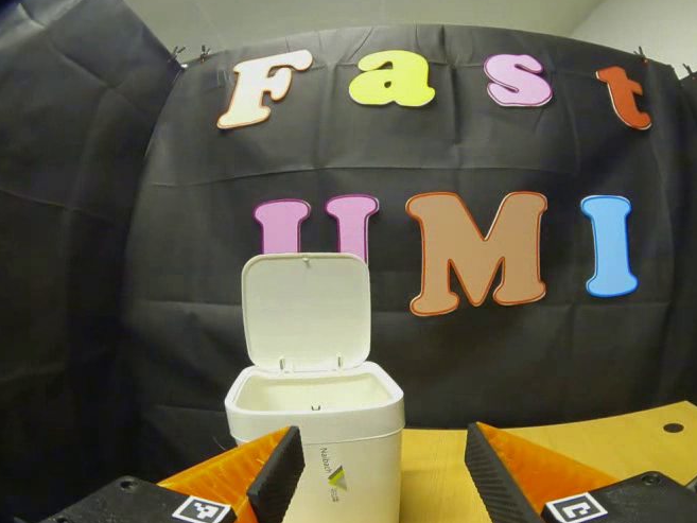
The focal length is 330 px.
Do you know how wide the lid is? Report lengths in centimeters.
Around 18.9 cm, I'd say.

How far apart are the white bin at pixel (314, 386) and the lid at pixel (305, 289) in real space, point to point? Report lengths in centimeters.
Straight line: 16.9 cm.

How far from the camera would you say the lid is? Report lengths in centimeters.
The depth is 46.5 cm.

